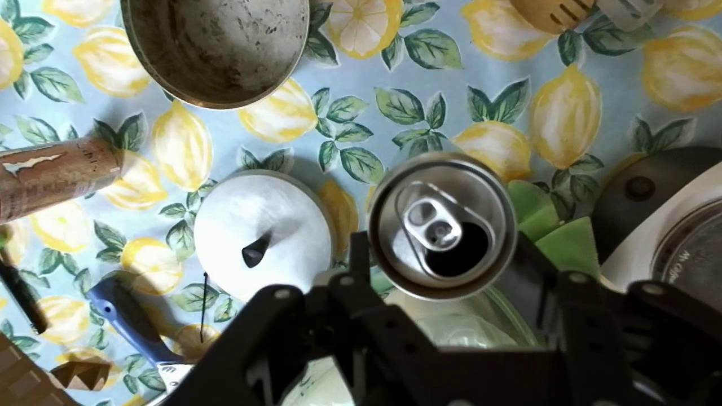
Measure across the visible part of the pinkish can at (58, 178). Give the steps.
True size: about 5.4 cm
Opposite edges: (50, 143), (64, 200)
Apparent size = sqrt((64 - 50)^2 + (200 - 143)^2) = 59 px
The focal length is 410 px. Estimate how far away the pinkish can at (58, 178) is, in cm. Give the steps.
Depth = focal length * true size / apparent size = 410 * 5.4 / 59 = 37.5 cm
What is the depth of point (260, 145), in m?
0.432
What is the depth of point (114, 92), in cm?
43.5
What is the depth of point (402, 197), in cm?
16.1
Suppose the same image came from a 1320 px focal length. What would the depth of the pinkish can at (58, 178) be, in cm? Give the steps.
Depth = focal length * true size / apparent size = 1320 * 5.4 / 59 = 120.8 cm
